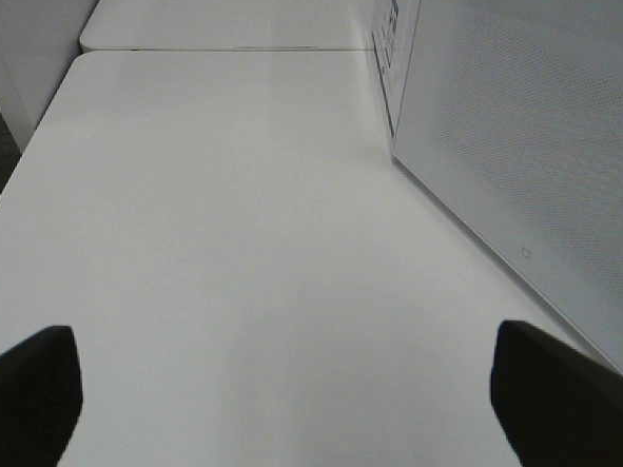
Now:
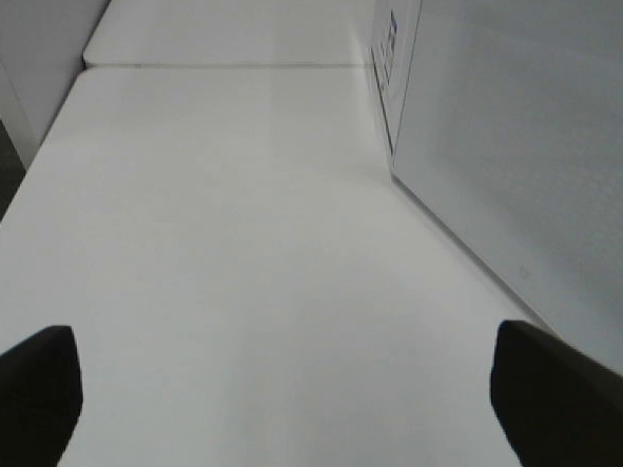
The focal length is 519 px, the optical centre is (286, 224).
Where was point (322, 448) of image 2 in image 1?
[321, 431]
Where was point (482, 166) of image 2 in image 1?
[483, 149]
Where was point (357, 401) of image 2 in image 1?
[356, 385]
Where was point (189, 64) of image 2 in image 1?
[186, 48]
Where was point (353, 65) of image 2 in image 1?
[353, 49]
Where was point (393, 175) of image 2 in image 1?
[394, 157]
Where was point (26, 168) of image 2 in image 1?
[21, 151]
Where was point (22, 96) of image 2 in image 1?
[18, 79]
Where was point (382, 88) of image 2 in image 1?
[382, 71]
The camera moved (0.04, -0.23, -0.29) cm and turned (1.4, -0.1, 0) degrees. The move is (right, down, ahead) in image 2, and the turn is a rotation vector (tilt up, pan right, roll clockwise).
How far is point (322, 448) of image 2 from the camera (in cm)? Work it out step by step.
In image 1: (321, 431)
Lens distortion: small
Without the rotation = (321, 431) rotated by (-1.4, 0.1, 0) degrees = (322, 446)
Parallax in y = 446 − 448 = -2 px, too small to triangulate
Estimated depth ≈ 34.9 cm
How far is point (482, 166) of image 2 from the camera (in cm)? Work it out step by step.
In image 1: (483, 149)
Lens distortion: small
Without the rotation = (483, 149) rotated by (-1.4, 0.1, 0) degrees = (483, 162)
Parallax in y = 162 − 166 = -4 px, too small to triangulate
Estimated depth ≈ 41.0 cm
